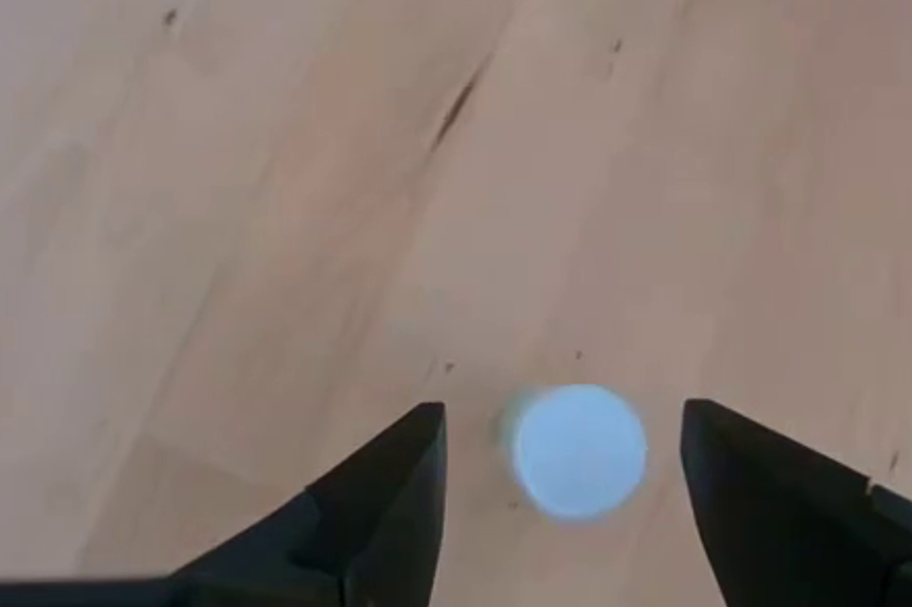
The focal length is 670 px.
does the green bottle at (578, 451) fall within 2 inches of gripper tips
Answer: yes
